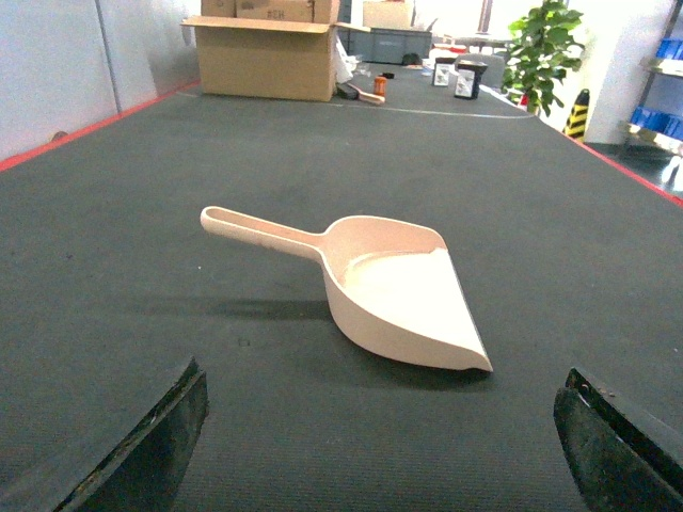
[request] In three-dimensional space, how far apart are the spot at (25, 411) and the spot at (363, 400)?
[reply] I get 26.8 cm.
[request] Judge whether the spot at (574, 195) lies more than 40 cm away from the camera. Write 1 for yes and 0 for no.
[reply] 1
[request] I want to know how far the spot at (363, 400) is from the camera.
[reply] About 36.3 cm from the camera.
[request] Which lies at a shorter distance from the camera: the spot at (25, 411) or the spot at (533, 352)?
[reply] The spot at (25, 411), I think.
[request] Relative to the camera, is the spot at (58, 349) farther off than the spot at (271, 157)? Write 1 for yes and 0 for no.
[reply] 0
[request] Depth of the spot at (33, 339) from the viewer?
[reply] 40.4 cm.
